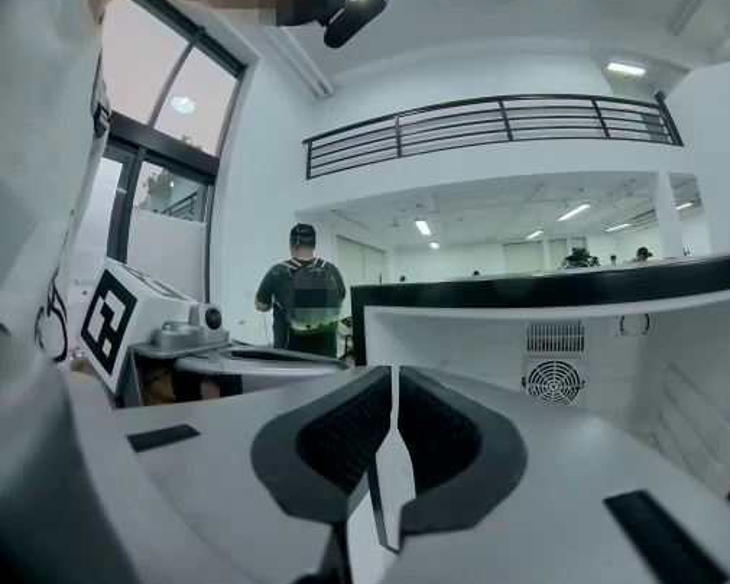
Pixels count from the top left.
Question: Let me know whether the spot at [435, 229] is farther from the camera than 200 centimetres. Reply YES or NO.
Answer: YES

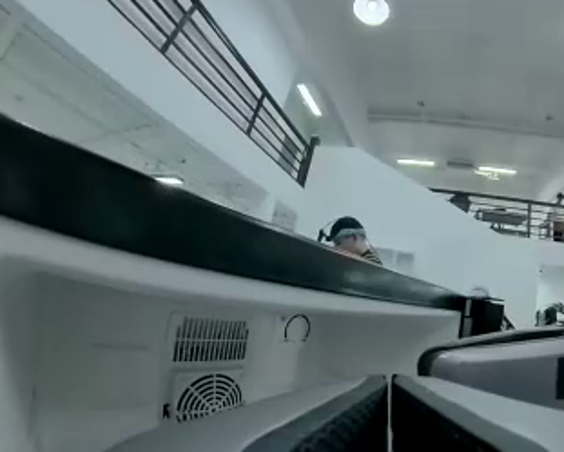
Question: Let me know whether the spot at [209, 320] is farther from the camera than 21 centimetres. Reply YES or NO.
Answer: YES

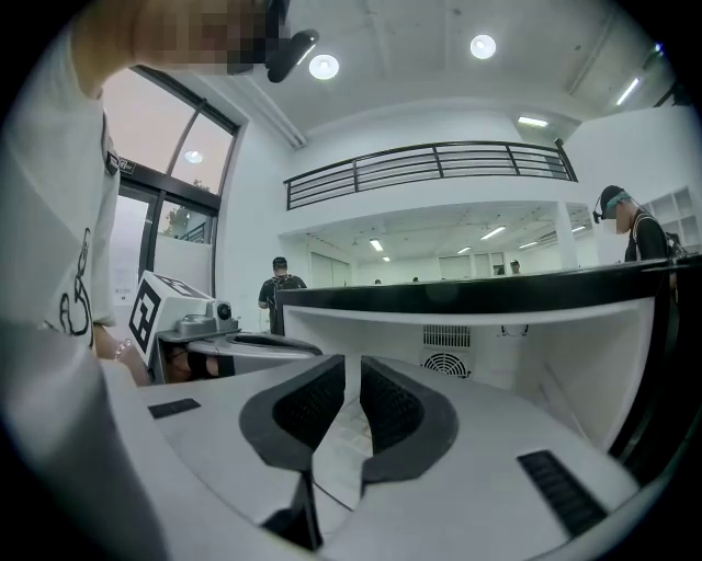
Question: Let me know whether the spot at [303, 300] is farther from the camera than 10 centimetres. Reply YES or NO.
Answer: YES

